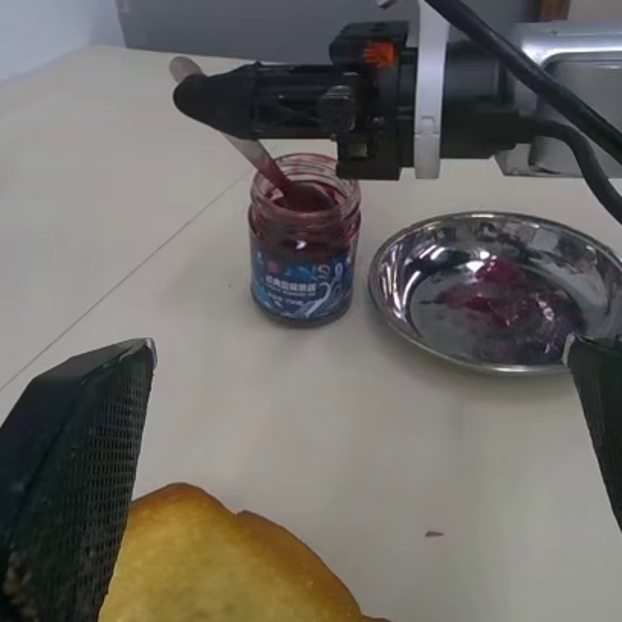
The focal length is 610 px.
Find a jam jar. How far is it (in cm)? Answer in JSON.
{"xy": [304, 251], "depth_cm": 29.2}
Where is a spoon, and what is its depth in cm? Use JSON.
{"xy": [301, 197], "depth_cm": 29.6}
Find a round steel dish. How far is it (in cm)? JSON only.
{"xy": [485, 289], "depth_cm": 33.7}
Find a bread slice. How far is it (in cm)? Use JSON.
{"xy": [216, 587], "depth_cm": 19.8}
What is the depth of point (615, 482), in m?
0.087
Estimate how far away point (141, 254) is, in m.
0.403
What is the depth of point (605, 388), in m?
0.090
